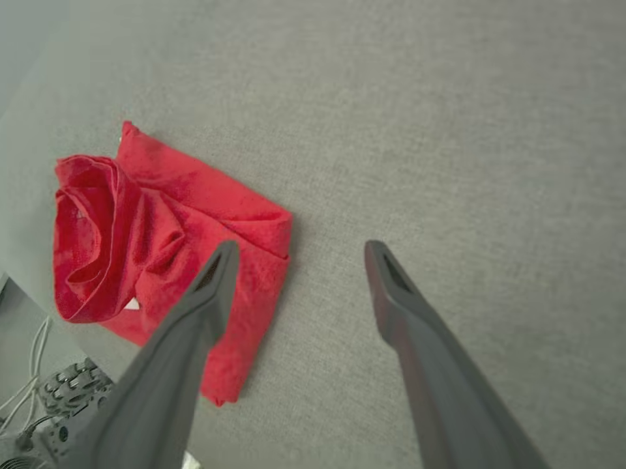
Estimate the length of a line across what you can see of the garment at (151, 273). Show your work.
Real size ≈ 15.0 cm
Edges: (117, 334), (211, 167)
Size in the image = √((211 - 117)² + (334 - 167)²) = 192 px
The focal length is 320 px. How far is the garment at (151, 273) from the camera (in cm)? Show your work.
Depth = focal length · real size / size in the image = 320 · 15.0 / 192 = 25.0 cm
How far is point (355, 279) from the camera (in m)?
0.206
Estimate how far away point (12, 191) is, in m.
0.415
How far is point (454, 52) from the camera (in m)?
0.226
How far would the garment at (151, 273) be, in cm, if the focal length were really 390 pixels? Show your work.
Depth = focal length · real size / size in the image = 390 · 15.0 / 192 = 30.5 cm
